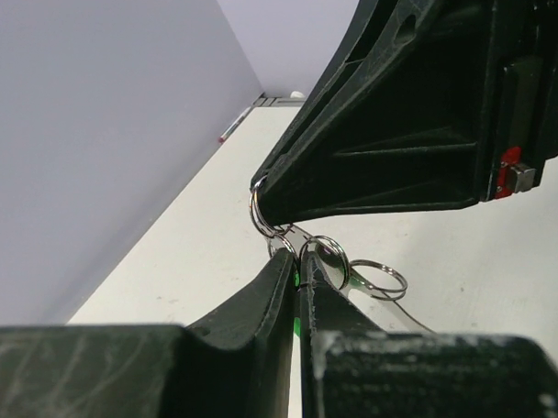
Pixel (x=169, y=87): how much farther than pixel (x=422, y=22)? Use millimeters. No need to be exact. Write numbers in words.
seven hundred sixteen millimetres

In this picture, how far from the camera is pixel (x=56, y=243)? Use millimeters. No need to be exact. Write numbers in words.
seven hundred eleven millimetres

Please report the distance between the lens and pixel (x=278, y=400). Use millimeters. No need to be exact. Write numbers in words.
ninety-two millimetres

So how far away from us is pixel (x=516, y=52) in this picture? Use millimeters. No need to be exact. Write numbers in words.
one hundred eight millimetres

